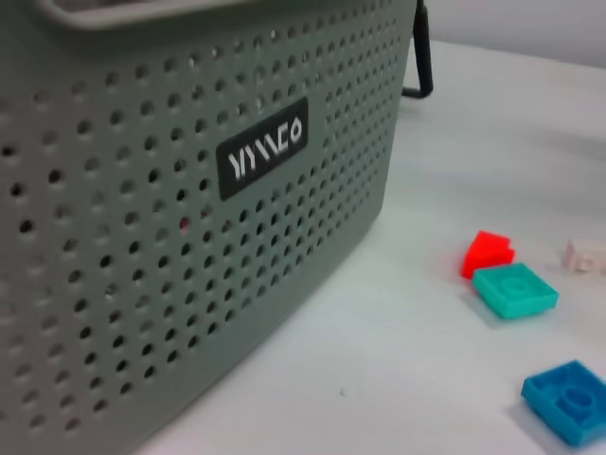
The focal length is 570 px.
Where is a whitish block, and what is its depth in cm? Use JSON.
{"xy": [586, 256], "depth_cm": 34.1}
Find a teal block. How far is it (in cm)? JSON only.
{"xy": [514, 289], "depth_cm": 30.8}
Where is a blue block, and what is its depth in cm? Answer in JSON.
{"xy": [568, 397], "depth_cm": 24.4}
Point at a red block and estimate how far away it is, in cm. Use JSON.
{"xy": [487, 250], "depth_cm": 33.4}
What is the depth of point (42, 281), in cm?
15.5
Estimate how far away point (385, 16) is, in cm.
28.0
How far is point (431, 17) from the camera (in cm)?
90.3
